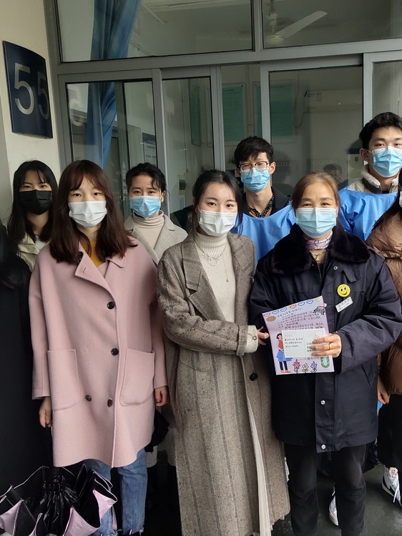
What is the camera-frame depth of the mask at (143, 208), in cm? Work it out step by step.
Edge pixels: (129, 206), (160, 206)
Physical size parallel to the image plane ≈ 13.7 cm
Size in the image = 160 - 129 = 31 px
Focal length ≈ 620 px
Depth = focal length × physical size / size in the image = 620 × 13.7 / 31 = 274.0 cm
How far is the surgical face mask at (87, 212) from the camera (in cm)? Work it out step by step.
Edge pixels: (68, 213), (107, 213)
Physical size parallel to the image plane ≈ 13.3 cm
Size in the image = 107 - 68 = 39 px
Depth = focal length × physical size / size in the image = 620 × 13.3 / 39 = 211.4 cm
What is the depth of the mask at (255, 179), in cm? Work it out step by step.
Edge pixels: (240, 177), (270, 177)
Physical size parallel to the image plane ≈ 12.6 cm
Size in the image = 270 - 240 = 30 px
Depth = focal length × physical size / size in the image = 620 × 12.6 / 30 = 260.4 cm
